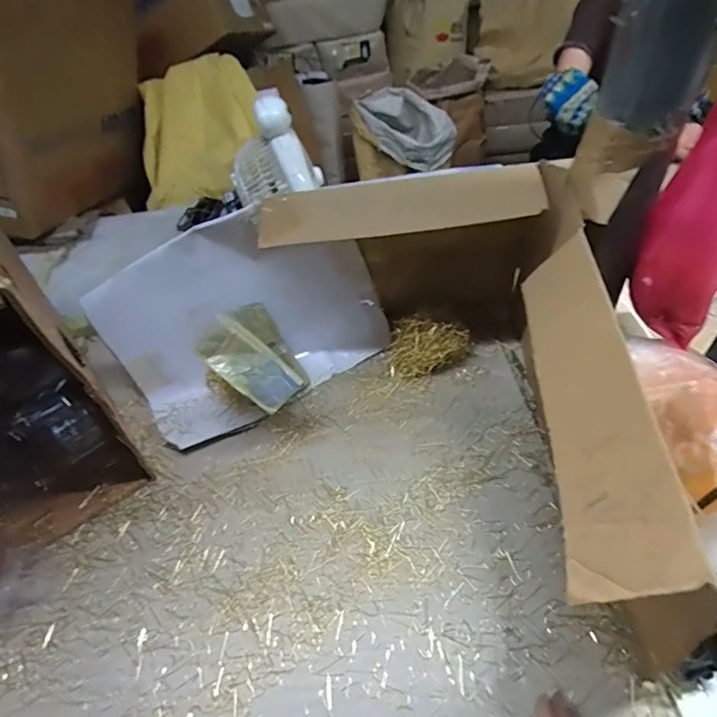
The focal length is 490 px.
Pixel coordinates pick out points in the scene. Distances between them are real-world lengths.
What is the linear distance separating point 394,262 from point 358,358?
15.9 centimetres

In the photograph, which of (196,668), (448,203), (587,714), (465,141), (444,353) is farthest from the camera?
(465,141)

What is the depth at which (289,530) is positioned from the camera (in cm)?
58.6

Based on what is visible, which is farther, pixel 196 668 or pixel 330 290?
pixel 330 290

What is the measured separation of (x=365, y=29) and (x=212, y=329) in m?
1.640

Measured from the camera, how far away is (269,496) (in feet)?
2.037

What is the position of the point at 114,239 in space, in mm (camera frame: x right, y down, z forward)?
(-524, -256, 1051)

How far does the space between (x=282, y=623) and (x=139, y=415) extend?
0.384m

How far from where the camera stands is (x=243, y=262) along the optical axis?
2.308ft

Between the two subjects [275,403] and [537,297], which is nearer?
[537,297]

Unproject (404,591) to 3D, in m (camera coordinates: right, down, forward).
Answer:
(0.050, 0.250, 0.526)

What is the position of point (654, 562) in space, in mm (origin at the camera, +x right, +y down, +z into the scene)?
(180, 124, 297)

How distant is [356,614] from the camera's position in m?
0.515

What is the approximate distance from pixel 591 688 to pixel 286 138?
0.853 metres

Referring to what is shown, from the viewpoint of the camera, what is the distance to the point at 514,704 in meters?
0.448

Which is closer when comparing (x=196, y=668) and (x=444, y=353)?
(x=196, y=668)

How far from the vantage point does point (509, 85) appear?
2172 mm

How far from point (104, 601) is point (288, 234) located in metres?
0.475

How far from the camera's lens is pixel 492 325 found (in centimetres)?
79.7

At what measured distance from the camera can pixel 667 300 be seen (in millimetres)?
565

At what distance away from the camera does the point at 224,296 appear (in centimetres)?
72.4

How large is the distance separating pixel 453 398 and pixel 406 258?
0.222 meters

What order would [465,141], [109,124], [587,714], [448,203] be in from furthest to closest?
1. [465,141]
2. [109,124]
3. [448,203]
4. [587,714]
